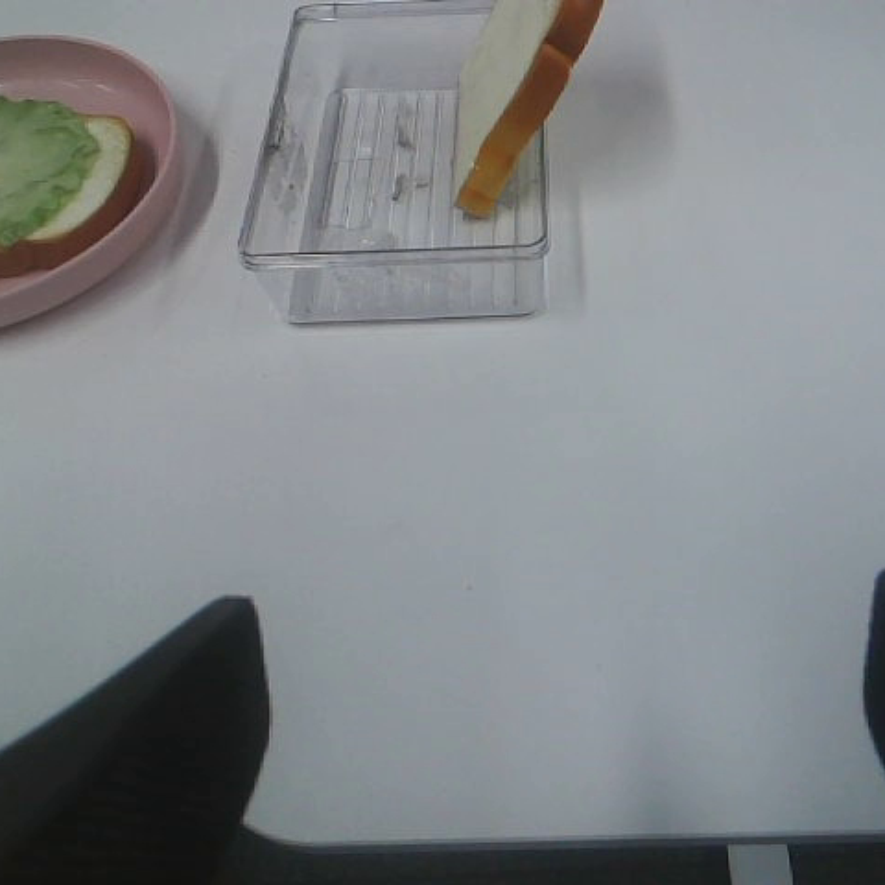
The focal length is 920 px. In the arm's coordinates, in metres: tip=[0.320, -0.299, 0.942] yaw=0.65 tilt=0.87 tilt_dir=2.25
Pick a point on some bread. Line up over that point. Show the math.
Bread: pixel (113, 185)
Spot straight below the gripper: (554, 815)
Error right in the image ≈ -0.212 m
Error up in the image ≈ 0.285 m
Image right, in the arm's axes = (cos(yaw), sin(yaw)) = (cos(0.65), sin(0.65)) = (0.796, 0.605)
Image up, in the arm's axes = (-sin(yaw), cos(yaw)) = (-0.605, 0.796)
Move = error right × image right + error up × image up = -0.212 × (0.796, 0.605) + 0.285 × (-0.605, 0.796) = (-0.341, 0.099) m
New position = tip + move = (0.320, -0.299) + (-0.341, 0.099) = (-0.021, -0.200) m
Length of the move = √((-0.341)² + 0.099²) = 0.355 m
Lined up already (within 0.02 m)? 0.355 ≥ 0.02, so no
